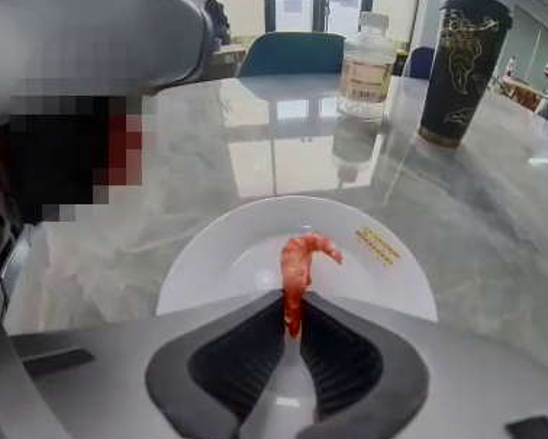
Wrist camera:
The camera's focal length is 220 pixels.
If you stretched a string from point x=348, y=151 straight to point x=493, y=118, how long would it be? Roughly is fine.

Taking depth into account, point x=348, y=151 and point x=493, y=118 are 42cm apart.

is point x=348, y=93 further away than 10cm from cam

yes

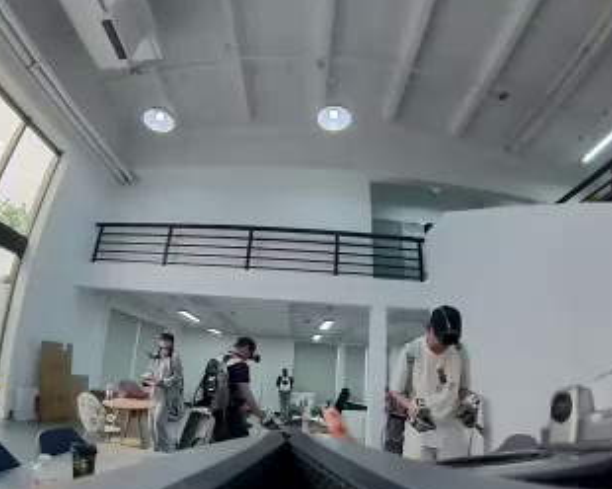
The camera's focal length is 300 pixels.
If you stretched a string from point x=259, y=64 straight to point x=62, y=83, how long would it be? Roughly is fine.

Taking depth into account, point x=259, y=64 and point x=62, y=83 are 338cm apart.

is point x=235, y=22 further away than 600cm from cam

no

